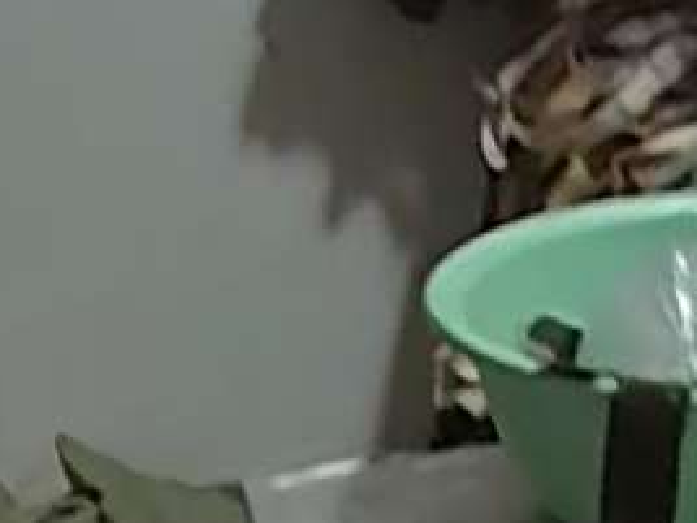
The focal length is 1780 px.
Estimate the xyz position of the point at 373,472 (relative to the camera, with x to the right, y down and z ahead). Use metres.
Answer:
(0.013, 0.109, 0.914)

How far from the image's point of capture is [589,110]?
1.261 m

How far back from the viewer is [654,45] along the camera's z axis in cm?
126.8

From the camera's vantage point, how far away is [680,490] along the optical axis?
27.16 inches

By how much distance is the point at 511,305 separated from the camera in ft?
2.976

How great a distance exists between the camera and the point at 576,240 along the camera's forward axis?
0.931m

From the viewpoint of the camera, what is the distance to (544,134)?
1.261 meters

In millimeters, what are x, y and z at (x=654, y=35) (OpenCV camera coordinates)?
(217, -161, 1269)

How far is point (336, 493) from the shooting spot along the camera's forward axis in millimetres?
903

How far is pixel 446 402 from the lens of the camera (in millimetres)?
1101

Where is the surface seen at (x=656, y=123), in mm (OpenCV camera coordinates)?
(217, -97, 1251)

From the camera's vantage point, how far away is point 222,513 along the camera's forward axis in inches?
56.87
